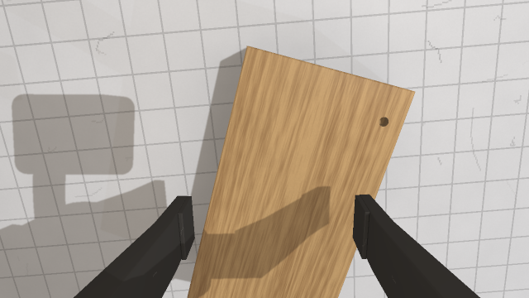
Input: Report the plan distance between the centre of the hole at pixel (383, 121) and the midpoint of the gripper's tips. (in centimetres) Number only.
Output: 5.9
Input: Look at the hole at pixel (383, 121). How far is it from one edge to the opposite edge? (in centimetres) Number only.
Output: 0.4
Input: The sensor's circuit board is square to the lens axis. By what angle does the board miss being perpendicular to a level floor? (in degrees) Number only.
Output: 74
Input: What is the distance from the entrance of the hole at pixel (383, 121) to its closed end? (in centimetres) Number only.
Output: 0.5
